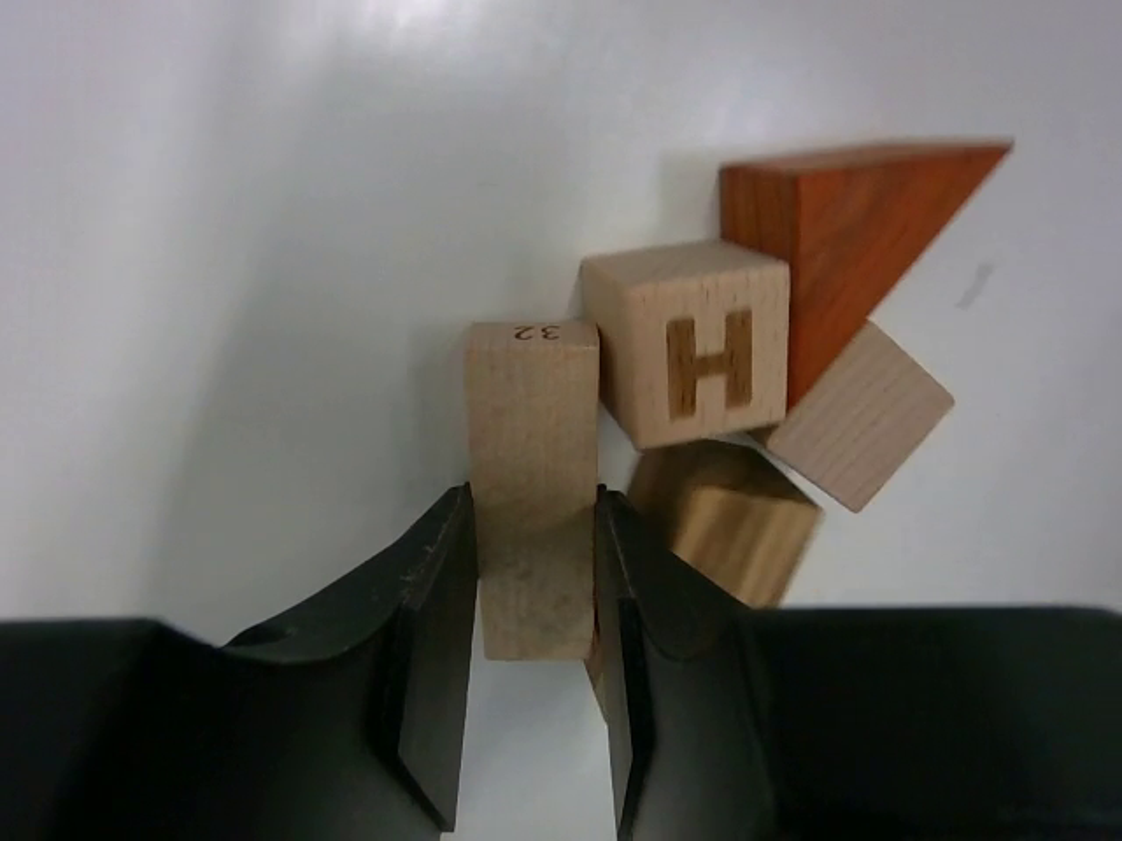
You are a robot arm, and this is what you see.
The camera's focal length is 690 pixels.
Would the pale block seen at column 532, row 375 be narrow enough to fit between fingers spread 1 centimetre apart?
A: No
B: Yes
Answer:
A
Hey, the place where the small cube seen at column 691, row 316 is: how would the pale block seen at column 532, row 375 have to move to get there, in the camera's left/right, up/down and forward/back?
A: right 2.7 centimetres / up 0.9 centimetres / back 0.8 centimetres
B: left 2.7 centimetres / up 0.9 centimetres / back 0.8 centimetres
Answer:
A
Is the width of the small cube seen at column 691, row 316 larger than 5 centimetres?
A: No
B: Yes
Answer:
A
